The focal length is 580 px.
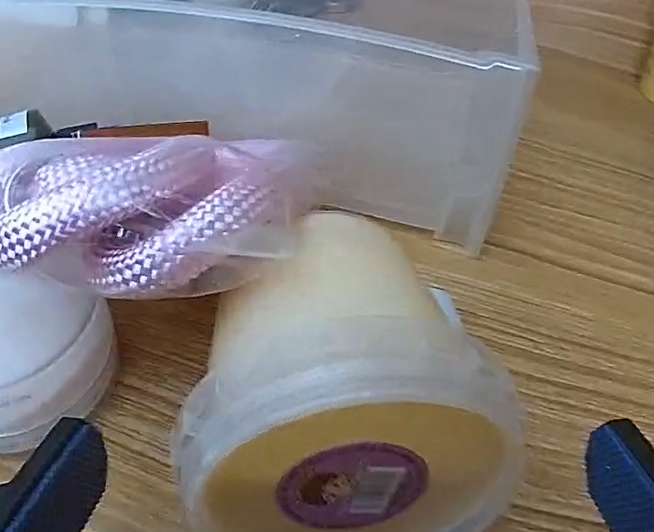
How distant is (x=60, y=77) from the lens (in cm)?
21.3

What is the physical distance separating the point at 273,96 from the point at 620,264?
0.153 meters

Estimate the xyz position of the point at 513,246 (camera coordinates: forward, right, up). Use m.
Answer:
(0.219, 0.073, 0.008)

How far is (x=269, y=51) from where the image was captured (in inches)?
7.15

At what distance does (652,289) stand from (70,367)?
210 millimetres

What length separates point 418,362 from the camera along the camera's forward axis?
94 mm

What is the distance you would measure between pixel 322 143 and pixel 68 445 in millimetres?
141

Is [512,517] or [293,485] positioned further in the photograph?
[512,517]

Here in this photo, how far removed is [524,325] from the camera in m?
0.188

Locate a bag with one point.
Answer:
[130,203]

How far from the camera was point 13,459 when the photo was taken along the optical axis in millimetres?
134

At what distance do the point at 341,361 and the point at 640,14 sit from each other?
400 mm

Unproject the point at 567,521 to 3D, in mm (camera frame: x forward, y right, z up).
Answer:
(136, 64, -69)

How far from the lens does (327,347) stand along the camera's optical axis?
9.6 cm

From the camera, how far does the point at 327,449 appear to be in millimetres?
95

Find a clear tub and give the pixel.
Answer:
[344, 391]

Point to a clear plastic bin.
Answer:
(261, 63)

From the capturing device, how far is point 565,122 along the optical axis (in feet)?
1.009

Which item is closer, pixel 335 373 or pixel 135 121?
pixel 335 373

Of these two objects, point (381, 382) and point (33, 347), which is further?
point (33, 347)
